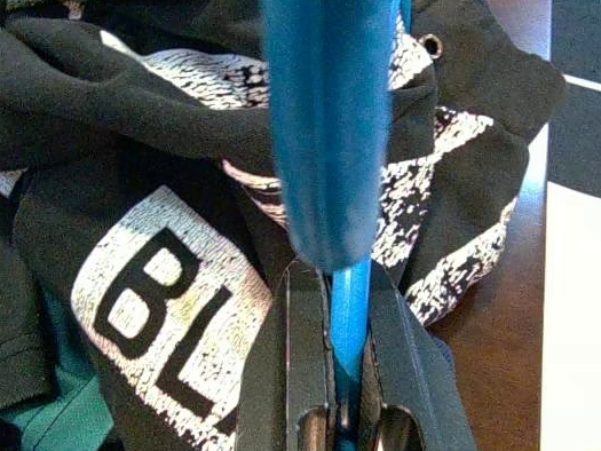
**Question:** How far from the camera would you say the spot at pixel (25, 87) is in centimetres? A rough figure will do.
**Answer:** ~11cm

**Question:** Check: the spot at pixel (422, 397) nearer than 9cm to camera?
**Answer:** Yes

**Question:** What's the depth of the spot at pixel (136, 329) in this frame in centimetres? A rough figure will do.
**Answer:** ~12cm

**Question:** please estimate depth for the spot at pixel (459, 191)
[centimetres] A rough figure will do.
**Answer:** ~17cm

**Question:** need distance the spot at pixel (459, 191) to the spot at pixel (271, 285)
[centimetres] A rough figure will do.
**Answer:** ~8cm

